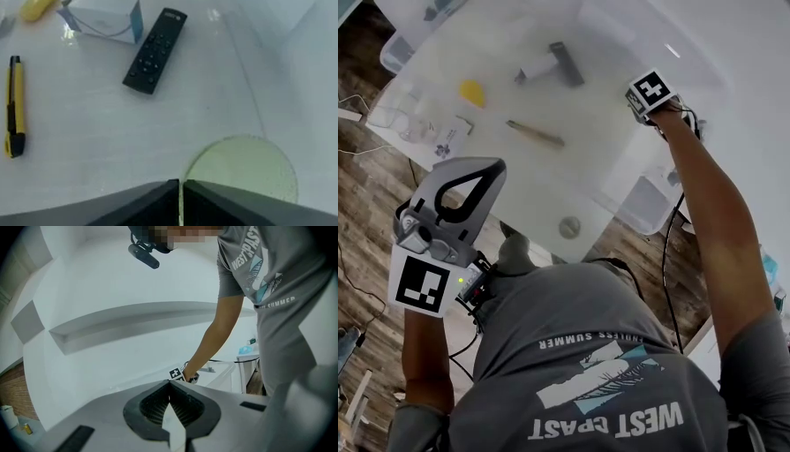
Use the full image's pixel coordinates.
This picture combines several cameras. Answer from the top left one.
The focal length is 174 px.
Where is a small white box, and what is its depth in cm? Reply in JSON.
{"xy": [104, 20], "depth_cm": 23.8}
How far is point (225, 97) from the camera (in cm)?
26.5
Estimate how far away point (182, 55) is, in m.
0.282
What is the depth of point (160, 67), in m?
0.259
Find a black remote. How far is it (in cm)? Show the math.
Position in the image: (156, 49)
Edges: (142, 43), (169, 56)
Size in pixels = √((169 − 142)² + (56 − 43)²) = 30 px
True size ≈ 4.7 cm
Distance = focal length × true size / size in pixels = 174 × 4.7 / 30 = 27.3 cm
